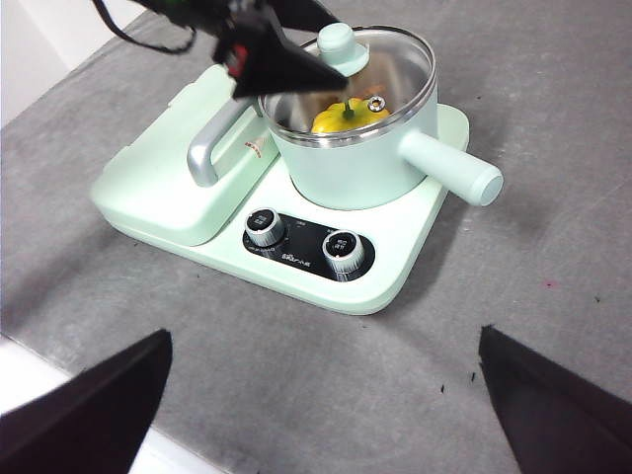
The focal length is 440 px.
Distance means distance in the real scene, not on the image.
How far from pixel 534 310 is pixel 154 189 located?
0.371 metres

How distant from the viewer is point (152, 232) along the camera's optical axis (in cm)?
44.9

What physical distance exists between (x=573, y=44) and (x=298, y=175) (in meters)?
0.423

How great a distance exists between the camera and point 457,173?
0.332 m

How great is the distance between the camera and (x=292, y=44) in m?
0.336

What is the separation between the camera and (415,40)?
0.393 meters

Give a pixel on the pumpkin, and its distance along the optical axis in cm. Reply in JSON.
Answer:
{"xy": [348, 116], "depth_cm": 41.1}

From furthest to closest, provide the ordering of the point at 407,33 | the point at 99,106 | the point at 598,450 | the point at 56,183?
1. the point at 99,106
2. the point at 56,183
3. the point at 407,33
4. the point at 598,450

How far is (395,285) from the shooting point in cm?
36.5

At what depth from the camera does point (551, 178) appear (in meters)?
0.453

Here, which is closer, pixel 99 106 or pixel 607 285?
pixel 607 285

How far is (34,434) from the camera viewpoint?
0.074 meters

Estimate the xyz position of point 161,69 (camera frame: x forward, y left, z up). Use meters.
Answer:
(0.798, 0.289, 0.296)

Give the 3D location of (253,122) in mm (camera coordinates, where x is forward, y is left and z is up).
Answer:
(464, 74, 118)

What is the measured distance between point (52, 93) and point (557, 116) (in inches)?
33.65

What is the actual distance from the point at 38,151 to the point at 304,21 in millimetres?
557

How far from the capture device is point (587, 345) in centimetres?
34.8
